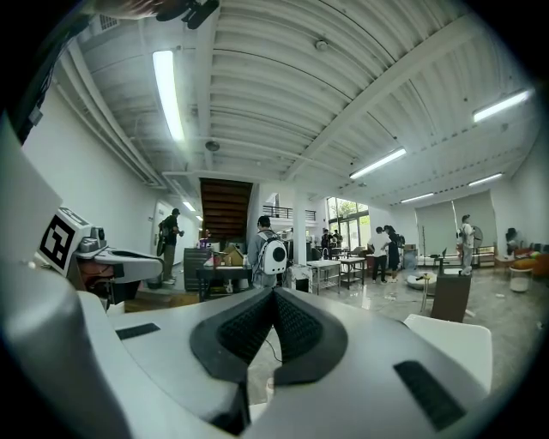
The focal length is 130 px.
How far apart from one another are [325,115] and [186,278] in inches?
138.70

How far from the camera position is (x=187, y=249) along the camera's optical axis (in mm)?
2189

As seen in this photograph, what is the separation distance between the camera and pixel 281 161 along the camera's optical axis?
2.510 m

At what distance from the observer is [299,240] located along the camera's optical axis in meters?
2.831

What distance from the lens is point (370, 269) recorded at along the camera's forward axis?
3601mm

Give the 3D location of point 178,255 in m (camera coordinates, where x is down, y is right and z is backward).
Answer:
(1.321, -3.607, -4.165)

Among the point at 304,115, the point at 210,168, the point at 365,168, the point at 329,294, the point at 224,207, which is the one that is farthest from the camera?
the point at 224,207

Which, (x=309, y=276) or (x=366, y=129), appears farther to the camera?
(x=309, y=276)

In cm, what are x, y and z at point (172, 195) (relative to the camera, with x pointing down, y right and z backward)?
(-77.3, -311.5, -334.9)

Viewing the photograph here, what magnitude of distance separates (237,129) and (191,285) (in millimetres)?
2817

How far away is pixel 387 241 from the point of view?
288.3cm

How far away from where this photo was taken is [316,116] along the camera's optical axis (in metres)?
1.423

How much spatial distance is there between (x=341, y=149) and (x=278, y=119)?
50.77 inches

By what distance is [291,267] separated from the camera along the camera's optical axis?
2264 mm

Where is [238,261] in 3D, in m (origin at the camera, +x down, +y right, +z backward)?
(0.781, -0.675, -2.362)

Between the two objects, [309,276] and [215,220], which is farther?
[215,220]

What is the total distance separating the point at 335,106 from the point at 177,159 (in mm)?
2823

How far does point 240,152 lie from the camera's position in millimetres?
2173

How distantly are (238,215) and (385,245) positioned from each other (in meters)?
4.314

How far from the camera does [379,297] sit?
2.041m

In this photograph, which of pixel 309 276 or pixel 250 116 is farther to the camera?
pixel 309 276

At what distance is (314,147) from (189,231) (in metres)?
5.260

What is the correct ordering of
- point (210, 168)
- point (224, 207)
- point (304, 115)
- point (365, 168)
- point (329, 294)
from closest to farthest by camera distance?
point (304, 115)
point (365, 168)
point (210, 168)
point (329, 294)
point (224, 207)
